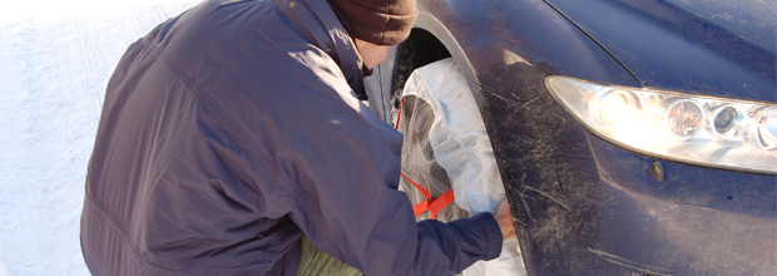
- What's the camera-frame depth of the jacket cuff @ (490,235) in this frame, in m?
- The z-distance from the camera to the jacket cuff @ (490,235) is 1.80 m.
